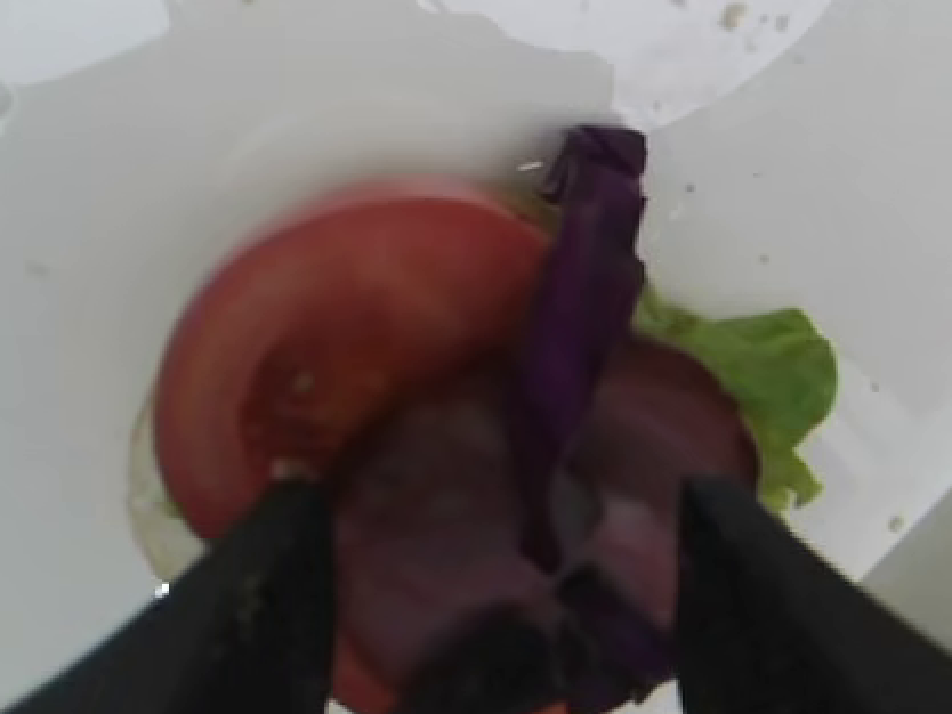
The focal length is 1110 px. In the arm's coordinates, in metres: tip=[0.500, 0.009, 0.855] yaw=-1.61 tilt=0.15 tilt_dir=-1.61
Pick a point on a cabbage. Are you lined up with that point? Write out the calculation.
Cabbage: pixel (567, 382)
Spot straight below the gripper: (478, 452)
Error right in the picture ≈ 0.012 m
Error up in the picture ≈ 0.009 m
Picture right, in the arm's axes = (cos(yaw), sin(yaw)) = (cos(-1.61), sin(-1.61)) = (-0.039, -0.999)
Picture up, in the arm's axes = (-sin(yaw), cos(yaw)) = (0.999, -0.039)
Move = error right * picture right + error up * picture up = 0.012 * (-0.039, -0.999) + 0.009 * (0.999, -0.039) = (0.009, -0.012) m
Target = tip + move = (0.500, 0.009) + (0.009, -0.012) = (0.509, -0.003) m
Distance to move = sqrt(0.009^2 + (-0.012)^2) = 0.015 m
Lined up (within 0.02 m)? 0.015 < 0.02, so yes
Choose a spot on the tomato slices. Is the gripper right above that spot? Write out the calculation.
Tomato slices: pixel (327, 345)
Spot straight below the gripper: (478, 452)
Error right in the picture ≈ -0.017 m
Error up in the picture ≈ 0.012 m
Picture right, in the arm's axes = (cos(yaw), sin(yaw)) = (cos(-1.61), sin(-1.61)) = (-0.039, -0.999)
Picture up, in the arm's axes = (-sin(yaw), cos(yaw)) = (0.999, -0.039)
Move = error right * picture right + error up * picture up = -0.017 * (-0.039, -0.999) + 0.012 * (0.999, -0.039) = (0.013, 0.017) m
Target = tip + move = (0.500, 0.009) + (0.013, 0.017) = (0.513, 0.026) m
Distance to move = sqrt(0.013^2 + 0.017^2) = 0.021 m
Lined up (within 0.02 m)? 0.021 >= 0.02, so no
